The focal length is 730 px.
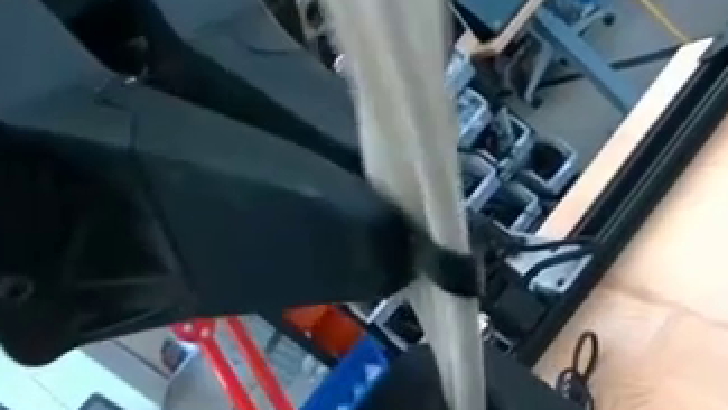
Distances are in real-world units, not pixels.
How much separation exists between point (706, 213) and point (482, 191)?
1750mm

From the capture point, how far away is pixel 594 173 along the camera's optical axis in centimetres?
81.5

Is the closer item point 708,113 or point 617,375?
point 617,375

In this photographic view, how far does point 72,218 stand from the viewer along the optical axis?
11.6 centimetres

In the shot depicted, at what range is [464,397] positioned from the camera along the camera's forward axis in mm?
83

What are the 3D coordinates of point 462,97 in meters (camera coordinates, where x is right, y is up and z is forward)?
(0.315, 0.340, 2.340)

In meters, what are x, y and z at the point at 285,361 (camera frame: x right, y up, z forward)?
(-0.321, -0.644, 2.942)

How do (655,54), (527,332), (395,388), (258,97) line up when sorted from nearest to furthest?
(395,388) < (258,97) < (527,332) < (655,54)

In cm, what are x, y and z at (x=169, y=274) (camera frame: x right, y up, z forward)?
(-2.9, -1.0, 10.7)

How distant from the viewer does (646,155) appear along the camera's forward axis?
28.26 inches

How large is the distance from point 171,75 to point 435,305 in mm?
65

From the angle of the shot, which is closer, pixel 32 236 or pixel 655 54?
pixel 32 236

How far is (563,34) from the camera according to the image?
258.0cm

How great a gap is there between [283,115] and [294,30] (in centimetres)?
5.7

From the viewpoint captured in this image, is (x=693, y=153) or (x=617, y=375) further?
(x=693, y=153)

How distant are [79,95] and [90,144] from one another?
1.1 cm

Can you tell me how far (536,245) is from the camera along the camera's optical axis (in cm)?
72.1

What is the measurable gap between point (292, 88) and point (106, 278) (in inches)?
1.76

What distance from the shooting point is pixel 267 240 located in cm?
9.1

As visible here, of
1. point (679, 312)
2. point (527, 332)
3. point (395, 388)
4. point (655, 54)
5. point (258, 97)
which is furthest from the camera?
point (655, 54)

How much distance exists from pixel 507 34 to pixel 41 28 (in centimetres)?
225.8

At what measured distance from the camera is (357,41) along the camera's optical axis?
0.072 m

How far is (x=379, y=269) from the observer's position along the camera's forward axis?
3.28 inches
